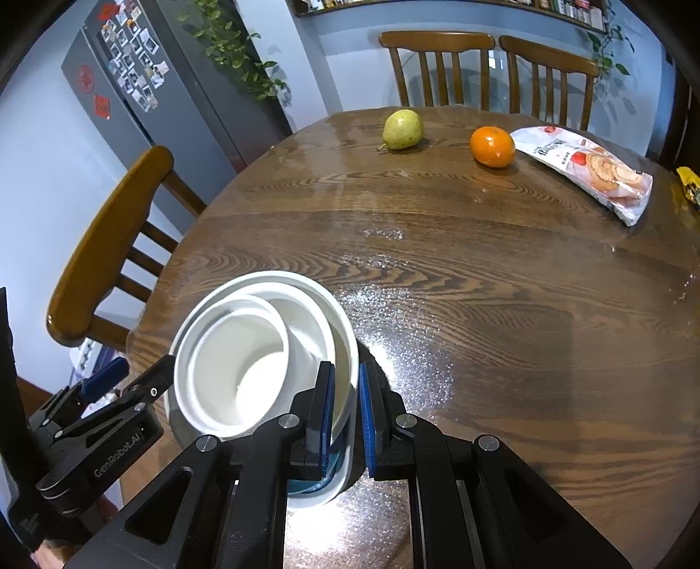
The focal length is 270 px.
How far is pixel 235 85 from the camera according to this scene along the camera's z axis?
807 millimetres

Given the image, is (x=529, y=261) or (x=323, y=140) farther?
(x=323, y=140)

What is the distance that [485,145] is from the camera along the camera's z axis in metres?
0.259

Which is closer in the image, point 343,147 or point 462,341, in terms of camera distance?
point 462,341

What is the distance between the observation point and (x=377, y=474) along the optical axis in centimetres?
6.7

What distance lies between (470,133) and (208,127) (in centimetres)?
96.2

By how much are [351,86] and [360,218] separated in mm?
1236

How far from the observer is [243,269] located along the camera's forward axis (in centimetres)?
29.7

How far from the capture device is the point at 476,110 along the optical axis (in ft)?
1.247

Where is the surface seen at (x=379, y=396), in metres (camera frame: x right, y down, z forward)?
(0.011, 0.035, 0.094)

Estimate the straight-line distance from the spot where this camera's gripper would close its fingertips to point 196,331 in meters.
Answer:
0.100

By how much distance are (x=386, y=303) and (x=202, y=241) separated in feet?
0.966

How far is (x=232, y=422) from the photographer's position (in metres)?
0.141

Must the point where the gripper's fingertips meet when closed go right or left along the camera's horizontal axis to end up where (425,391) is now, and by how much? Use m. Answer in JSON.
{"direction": "right", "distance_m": 0.056}

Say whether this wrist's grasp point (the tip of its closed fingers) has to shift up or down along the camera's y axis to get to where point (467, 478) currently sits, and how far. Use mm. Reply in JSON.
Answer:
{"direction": "down", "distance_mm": 17}

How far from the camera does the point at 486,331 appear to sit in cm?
19.4

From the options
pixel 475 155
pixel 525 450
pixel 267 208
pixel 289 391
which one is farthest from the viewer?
pixel 267 208

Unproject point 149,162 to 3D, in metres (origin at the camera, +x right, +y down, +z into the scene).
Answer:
(-0.404, -0.280, 0.385)

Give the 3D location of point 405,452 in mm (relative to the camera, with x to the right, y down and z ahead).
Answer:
(17, 46, 70)

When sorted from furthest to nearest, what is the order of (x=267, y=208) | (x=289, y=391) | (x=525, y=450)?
(x=267, y=208) > (x=525, y=450) > (x=289, y=391)

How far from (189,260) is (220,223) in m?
0.072

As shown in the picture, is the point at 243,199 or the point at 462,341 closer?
the point at 462,341

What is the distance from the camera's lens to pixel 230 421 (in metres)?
0.141

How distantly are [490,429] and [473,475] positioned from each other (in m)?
0.123

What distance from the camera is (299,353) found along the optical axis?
0.126 metres

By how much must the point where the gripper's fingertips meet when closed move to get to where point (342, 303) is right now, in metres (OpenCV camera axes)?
(-0.005, -0.033, 0.111)

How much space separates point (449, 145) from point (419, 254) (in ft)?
0.719
